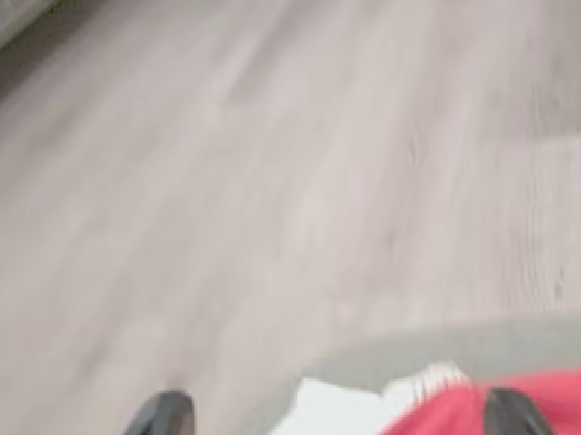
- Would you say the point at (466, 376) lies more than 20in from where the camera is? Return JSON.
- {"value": false}
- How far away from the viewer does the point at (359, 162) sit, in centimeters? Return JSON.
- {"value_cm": 122.6}
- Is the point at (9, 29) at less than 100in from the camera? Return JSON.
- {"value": true}
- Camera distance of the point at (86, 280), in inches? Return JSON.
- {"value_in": 47.9}
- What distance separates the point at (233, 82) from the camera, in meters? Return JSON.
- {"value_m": 1.689}
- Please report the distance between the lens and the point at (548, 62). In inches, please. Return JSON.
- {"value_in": 50.4}
